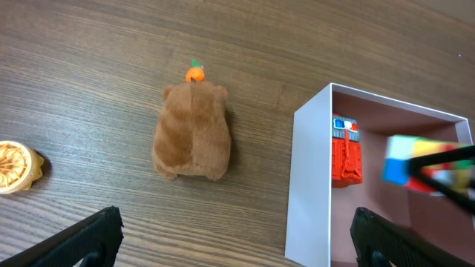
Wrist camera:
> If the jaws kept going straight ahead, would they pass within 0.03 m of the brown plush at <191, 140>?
No
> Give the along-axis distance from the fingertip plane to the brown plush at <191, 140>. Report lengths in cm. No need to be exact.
About 12 cm
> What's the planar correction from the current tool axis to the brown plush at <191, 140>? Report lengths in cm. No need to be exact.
Left 4 cm, down 3 cm
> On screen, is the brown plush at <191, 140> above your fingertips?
Yes
